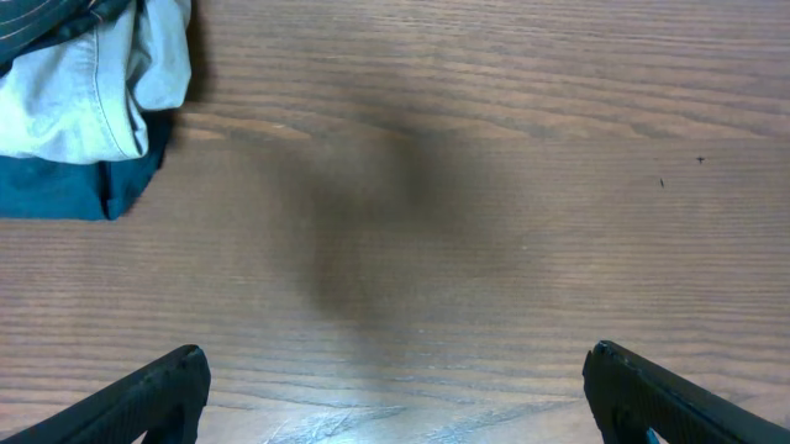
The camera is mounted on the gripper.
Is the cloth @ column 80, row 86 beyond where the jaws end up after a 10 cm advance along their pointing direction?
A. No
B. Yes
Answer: B
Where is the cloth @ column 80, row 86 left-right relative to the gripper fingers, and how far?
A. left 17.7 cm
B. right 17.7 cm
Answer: A
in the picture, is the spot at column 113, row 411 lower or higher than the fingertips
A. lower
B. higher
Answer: A
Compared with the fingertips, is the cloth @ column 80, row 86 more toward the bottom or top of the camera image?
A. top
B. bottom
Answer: A
